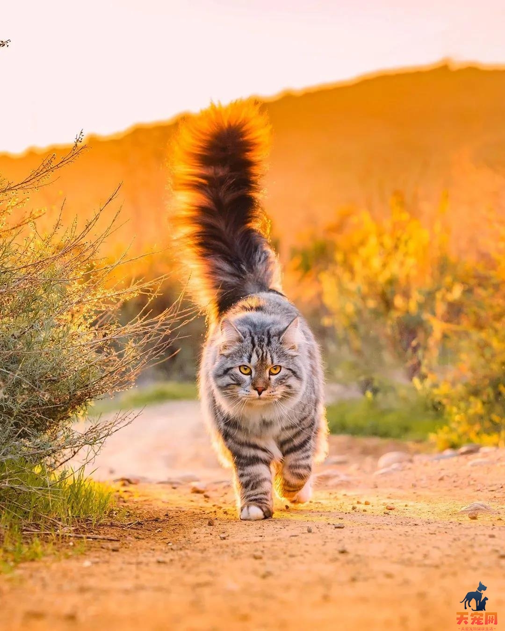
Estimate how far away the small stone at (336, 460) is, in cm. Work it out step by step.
Endpoints: (324, 462), (348, 462)
Physical size ≈ 29.7 cm
Size in pixels = 348 - 324 = 24 px
Focal length ≈ 770 px
Distance = focal length · physical size / size in pixels = 770 · 29.7 / 24 = 952.9 cm
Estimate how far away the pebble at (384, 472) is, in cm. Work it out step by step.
Endpoints: (373, 474), (394, 469)
Physical size ≈ 22.1 cm
Size in pixels = √((394 - 373)² + (474 - 469)²) = 22 px
Distance = focal length · physical size / size in pixels = 770 · 22.1 / 22 = 773.5 cm
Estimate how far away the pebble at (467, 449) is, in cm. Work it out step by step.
Endpoints: (457, 452), (480, 447)
Physical size ≈ 27.1 cm
Size in pixels = √((480 - 457)² + (452 - 447)²) = 24 px
Distance = focal length · physical size / size in pixels = 770 · 27.1 / 24 = 869.5 cm
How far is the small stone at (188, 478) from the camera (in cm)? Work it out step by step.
Endpoints: (179, 479), (198, 477)
Physical size ≈ 21.4 cm
Size in pixels = √((198 - 179)² + (479 - 477)²) = 19 px
Distance = focal length · physical size / size in pixels = 770 · 21.4 / 19 = 867.3 cm
